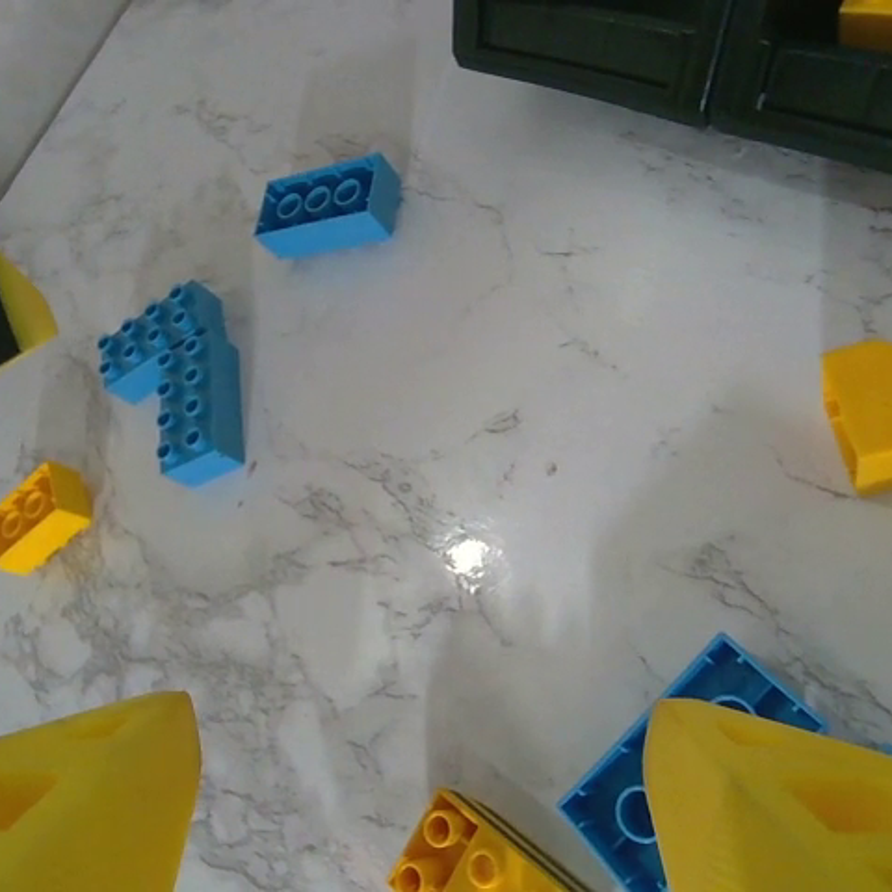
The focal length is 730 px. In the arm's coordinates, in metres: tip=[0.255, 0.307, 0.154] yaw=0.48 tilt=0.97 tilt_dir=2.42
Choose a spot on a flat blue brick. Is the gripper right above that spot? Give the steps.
Flat blue brick: pixel (614, 790)
Where the gripper would land: (654, 770)
Gap right in the picture ≈ -0.007 m
Gap up in the picture ≈ -0.005 m
Picture right, in the arm's axes = (cos(yaw), sin(yaw)) = (cos(0.48), sin(0.48)) = (0.887, 0.462)
Picture up, in the arm's axes = (-sin(yaw), cos(yaw)) = (-0.462, 0.887)
Move = gap right · picture right + gap up · picture up = -0.007 · (0.887, 0.462) + (-0.005) · (-0.462, 0.887) = (-0.004, -0.008) m
New position = tip + move = (0.255, 0.307) + (-0.004, -0.008) = (0.251, 0.299) m
Distance to move = √((-0.004)² + (-0.008)²) = 0.009 m
Lined up (within 0.02 m)? 0.009 < 0.02, so yes
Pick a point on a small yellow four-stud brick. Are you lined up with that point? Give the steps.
Small yellow four-stud brick: pixel (39, 513)
Where the gripper would land: (654, 770)
Gap right in the picture ≈ -0.262 m
Gap up in the picture ≈ 0.114 m
Picture right, in the arm's axes = (cos(yaw), sin(yaw)) = (cos(0.48), sin(0.48)) = (0.887, 0.462)
Picture up, in the arm's axes = (-sin(yaw), cos(yaw)) = (-0.462, 0.887)
Move = gap right · picture right + gap up · picture up = -0.262 · (0.887, 0.462) + 0.114 · (-0.462, 0.887) = (-0.285, -0.020) m
New position = tip + move = (0.255, 0.307) + (-0.285, -0.020) = (-0.030, 0.287) m
Distance to move = √((-0.285)² + (-0.020)²) = 0.286 m
Lined up (within 0.02 m)? 0.286 ≥ 0.02, so no
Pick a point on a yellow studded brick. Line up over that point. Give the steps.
Yellow studded brick: pixel (461, 855)
Where the gripper would land: (654, 770)
Gap right in the picture ≈ -0.053 m
Gap up in the picture ≈ -0.021 m
Picture right, in the arm's axes = (cos(yaw), sin(yaw)) = (cos(0.48), sin(0.48)) = (0.887, 0.462)
Picture up, in the arm's axes = (-sin(yaw), cos(yaw)) = (-0.462, 0.887)
Move = gap right · picture right + gap up · picture up = -0.053 · (0.887, 0.462) + (-0.021) · (-0.462, 0.887) = (-0.037, -0.043) m
New position = tip + move = (0.255, 0.307) + (-0.037, -0.043) = (0.218, 0.264) m
Distance to move = √((-0.037)² + (-0.043)²) = 0.057 m
Lined up to begin with (within 0.02 m)? 0.057 ≥ 0.02, so no
